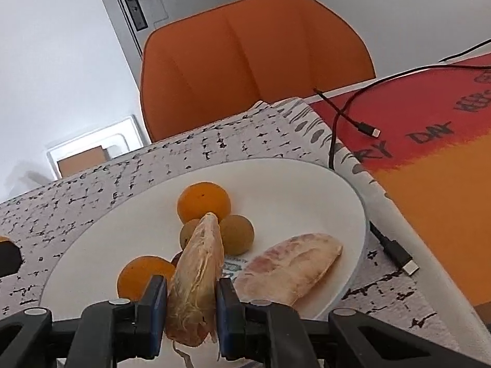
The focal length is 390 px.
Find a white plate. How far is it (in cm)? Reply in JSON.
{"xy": [288, 197], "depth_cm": 26.6}
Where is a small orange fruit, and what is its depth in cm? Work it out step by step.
Position in the image: (198, 199)
Endpoints: (177, 204), (229, 199)
Size in the image = √((229 - 177)² + (204 - 199)²) = 52 px
Real size ≈ 3.9 cm
Distance = focal length · real size / size in the image = 390 · 3.9 / 52 = 29.2 cm
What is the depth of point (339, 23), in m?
0.705
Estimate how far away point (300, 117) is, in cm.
43.1
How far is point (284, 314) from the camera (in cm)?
9.1
